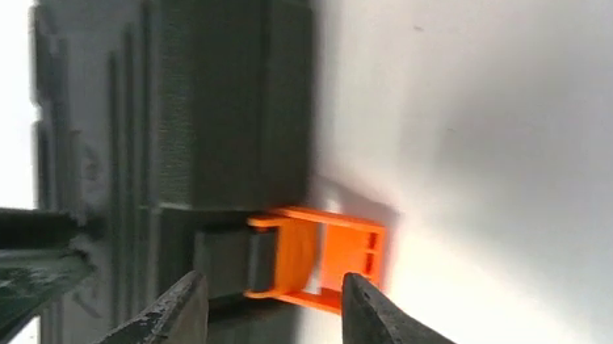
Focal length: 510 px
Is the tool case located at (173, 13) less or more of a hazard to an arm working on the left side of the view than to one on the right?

more

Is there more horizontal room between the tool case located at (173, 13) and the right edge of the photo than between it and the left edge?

yes

